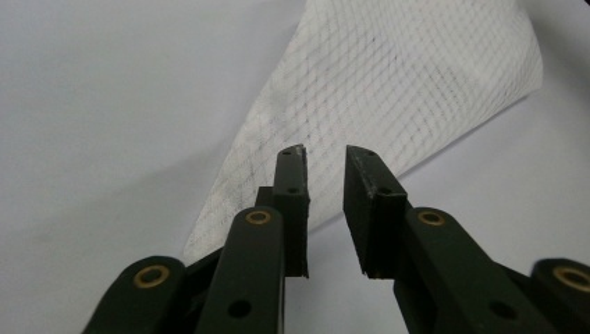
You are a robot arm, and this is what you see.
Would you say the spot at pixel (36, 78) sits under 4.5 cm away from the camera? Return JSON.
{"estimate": false}
